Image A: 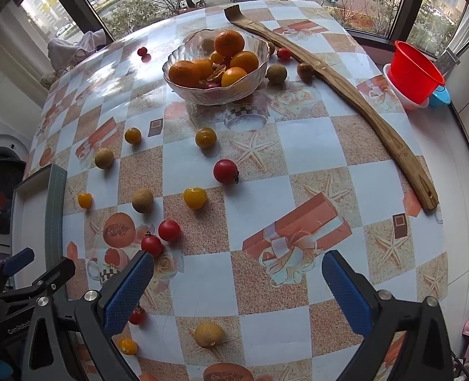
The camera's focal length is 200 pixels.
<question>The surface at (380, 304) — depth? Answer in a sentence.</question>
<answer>Its depth is about 54mm.</answer>
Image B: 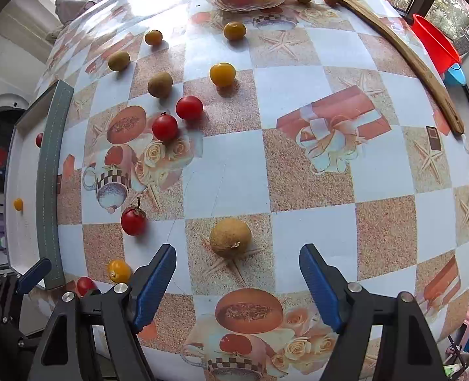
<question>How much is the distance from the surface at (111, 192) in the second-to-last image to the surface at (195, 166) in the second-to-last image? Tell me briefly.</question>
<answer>117mm</answer>
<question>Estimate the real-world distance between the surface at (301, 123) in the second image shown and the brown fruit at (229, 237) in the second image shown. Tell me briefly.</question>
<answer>101mm or so.</answer>
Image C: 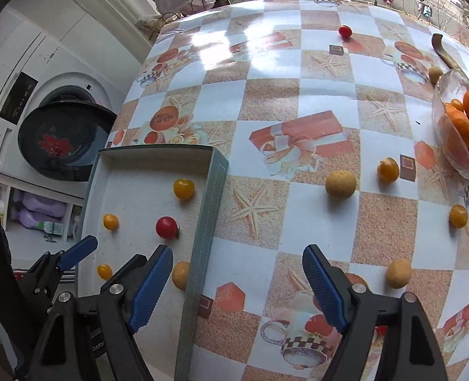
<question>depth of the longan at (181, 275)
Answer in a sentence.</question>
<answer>That's 165mm.</answer>
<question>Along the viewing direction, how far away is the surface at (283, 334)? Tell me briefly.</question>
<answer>Estimated at 144mm.</answer>
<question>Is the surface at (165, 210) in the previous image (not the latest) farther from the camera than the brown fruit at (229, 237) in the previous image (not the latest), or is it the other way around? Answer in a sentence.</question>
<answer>The surface at (165, 210) in the previous image (not the latest), it's more distant.</answer>
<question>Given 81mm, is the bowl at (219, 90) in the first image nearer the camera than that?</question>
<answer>no</answer>
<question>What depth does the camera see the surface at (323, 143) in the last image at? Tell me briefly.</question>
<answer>Close to 175mm.</answer>
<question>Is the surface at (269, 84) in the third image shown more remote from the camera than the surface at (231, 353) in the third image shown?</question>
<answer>yes</answer>
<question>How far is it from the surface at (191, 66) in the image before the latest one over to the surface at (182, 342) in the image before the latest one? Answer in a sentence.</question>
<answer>It's about 260mm.</answer>
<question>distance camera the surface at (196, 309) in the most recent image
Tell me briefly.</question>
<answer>Roughly 167mm from the viewpoint.</answer>
